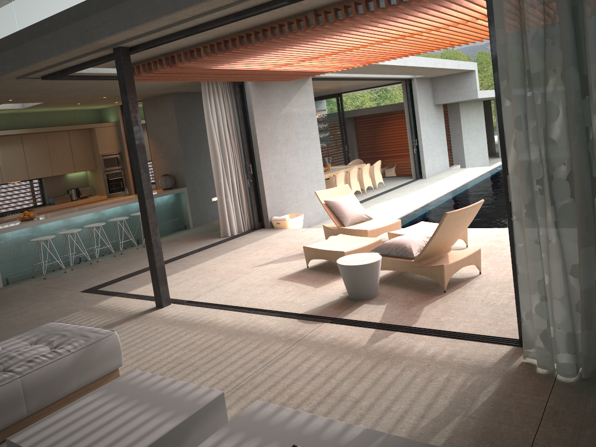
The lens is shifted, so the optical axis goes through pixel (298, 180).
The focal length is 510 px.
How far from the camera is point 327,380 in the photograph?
367 cm

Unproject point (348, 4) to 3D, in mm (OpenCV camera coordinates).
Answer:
(503, -1737, 5079)

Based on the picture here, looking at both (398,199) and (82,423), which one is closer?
(82,423)

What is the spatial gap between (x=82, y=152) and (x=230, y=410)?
9628 mm

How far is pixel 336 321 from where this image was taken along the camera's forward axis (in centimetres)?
476

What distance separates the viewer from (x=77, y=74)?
275 inches

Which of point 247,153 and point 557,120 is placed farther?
point 247,153

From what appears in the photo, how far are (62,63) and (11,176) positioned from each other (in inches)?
217

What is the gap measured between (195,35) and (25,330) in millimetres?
3775

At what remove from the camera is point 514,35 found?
3.21 meters

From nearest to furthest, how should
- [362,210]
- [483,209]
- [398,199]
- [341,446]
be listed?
1. [341,446]
2. [362,210]
3. [483,209]
4. [398,199]

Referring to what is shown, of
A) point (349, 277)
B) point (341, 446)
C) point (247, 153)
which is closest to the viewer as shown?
point (341, 446)

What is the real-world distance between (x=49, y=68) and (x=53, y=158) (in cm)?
552

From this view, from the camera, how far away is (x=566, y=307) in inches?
127

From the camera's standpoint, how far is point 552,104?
3246 millimetres

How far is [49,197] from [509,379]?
10.7 meters

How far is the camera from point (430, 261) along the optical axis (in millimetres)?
5579

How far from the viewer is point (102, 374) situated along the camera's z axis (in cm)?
400

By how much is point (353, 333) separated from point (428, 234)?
2544 millimetres

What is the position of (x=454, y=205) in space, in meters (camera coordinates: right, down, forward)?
(3.49, 0.56, 11.43)

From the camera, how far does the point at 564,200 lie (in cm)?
327

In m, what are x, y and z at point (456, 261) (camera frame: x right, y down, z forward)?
(1.62, 0.83, 5.26)

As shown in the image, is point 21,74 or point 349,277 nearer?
point 349,277
